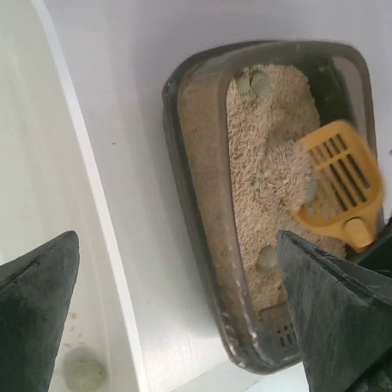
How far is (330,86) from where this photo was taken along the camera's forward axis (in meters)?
0.440

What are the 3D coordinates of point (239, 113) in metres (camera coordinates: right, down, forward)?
(0.052, -0.099, 0.406)

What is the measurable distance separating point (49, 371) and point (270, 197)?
1.153ft

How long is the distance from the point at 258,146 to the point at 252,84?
76 millimetres

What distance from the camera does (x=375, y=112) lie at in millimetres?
565

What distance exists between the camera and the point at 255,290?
1.347ft

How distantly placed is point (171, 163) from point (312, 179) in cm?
17.1

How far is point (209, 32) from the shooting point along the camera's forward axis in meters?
0.417

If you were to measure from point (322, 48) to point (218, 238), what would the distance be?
221 mm

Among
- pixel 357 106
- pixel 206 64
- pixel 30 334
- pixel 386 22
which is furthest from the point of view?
pixel 386 22

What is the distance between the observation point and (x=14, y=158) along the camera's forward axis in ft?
1.008

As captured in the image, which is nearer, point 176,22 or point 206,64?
point 206,64

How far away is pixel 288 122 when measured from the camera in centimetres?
44.6

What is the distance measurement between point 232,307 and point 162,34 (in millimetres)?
313

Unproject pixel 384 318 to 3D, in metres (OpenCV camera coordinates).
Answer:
(0.040, 0.026, 0.072)

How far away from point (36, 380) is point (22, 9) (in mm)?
271

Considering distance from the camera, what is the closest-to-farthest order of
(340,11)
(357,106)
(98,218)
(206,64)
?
(98,218), (206,64), (357,106), (340,11)

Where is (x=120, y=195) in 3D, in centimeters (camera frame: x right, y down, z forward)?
(-8.1, -0.1, 35.4)

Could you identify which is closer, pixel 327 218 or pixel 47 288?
pixel 47 288

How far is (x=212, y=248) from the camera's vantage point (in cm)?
32.5

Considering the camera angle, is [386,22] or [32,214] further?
[386,22]

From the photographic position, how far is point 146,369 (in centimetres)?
35.8

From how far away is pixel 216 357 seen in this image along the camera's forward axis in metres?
0.400
